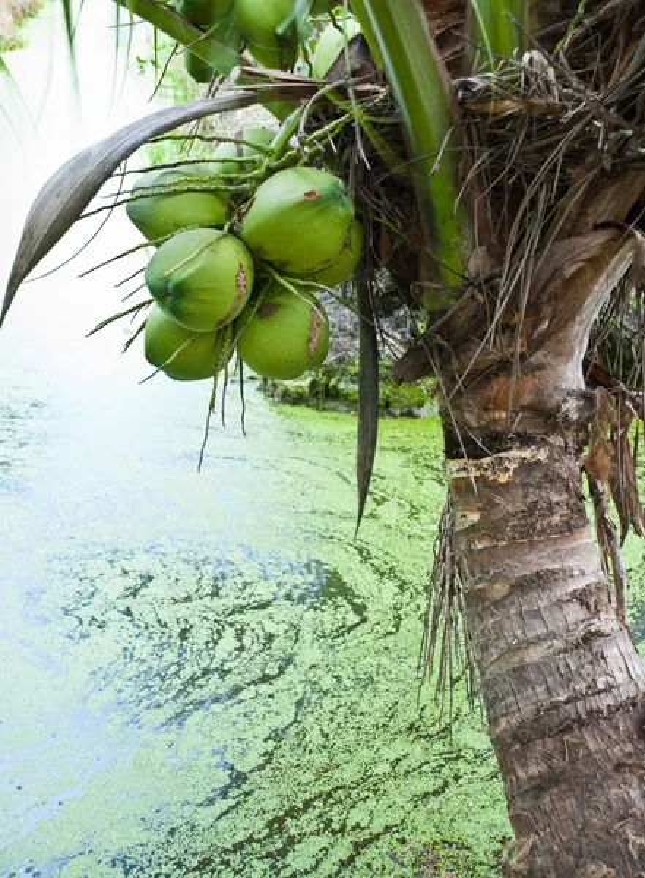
the narrow pointed leaf at pixel [364, 389] camera depth	9.0 feet
lens-to-point at [555, 659] distance	7.9 feet
distance the green coconut at pixel [299, 220] to the bunch of green coconut at pixel [243, 264]	0.4 feet
